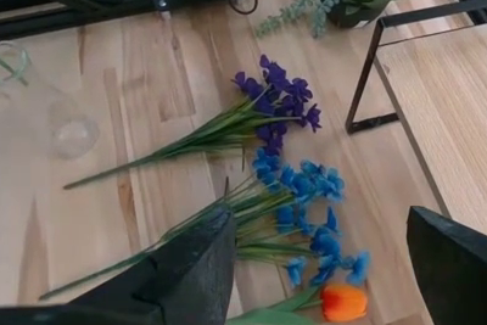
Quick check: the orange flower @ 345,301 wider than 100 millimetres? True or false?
false
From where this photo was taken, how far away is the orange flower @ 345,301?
36.9 centimetres
